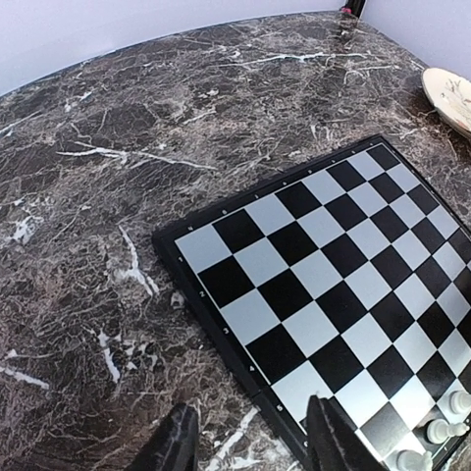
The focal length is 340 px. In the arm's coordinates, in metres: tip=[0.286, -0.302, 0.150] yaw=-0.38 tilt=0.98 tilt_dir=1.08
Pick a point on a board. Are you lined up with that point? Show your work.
Board: pixel (335, 282)
Spot straight below the gripper: (220, 420)
Error right in the image ≈ 0.087 m
Error up in the image ≈ 0.101 m
Image right, in the arm's axes = (cos(yaw), sin(yaw)) = (cos(-0.38), sin(-0.38)) = (0.929, -0.371)
Image up, in the arm's axes = (-sin(yaw), cos(yaw)) = (0.371, 0.929)
Move = error right × image right + error up × image up = 0.087 × (0.929, -0.371) + 0.101 × (0.371, 0.929) = (0.118, 0.062) m
Goal = tip + move = (0.286, -0.302) + (0.118, 0.062) = (0.404, -0.240) m
Length of the move = √(0.118² + 0.062²) = 0.133 m
Lined up (within 0.02 m)? 0.133 ≥ 0.02, so no
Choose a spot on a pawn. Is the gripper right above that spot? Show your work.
Pawn: pixel (442, 431)
Spot straight below the gripper: (220, 420)
Error right in the image ≈ 0.160 m
Error up in the image ≈ -0.026 m
Image right, in the arm's axes = (cos(yaw), sin(yaw)) = (cos(-0.38), sin(-0.38)) = (0.929, -0.371)
Image up, in the arm's axes = (-sin(yaw), cos(yaw)) = (0.371, 0.929)
Move = error right × image right + error up × image up = 0.160 × (0.929, -0.371) + (-0.026) × (0.371, 0.929) = (0.139, -0.084) m
Goal = tip + move = (0.286, -0.302) + (0.139, -0.084) = (0.425, -0.386) m
Length of the move = √(0.139² + (-0.084)²) = 0.162 m
Lined up (within 0.02 m)? 0.162 ≥ 0.02, so no
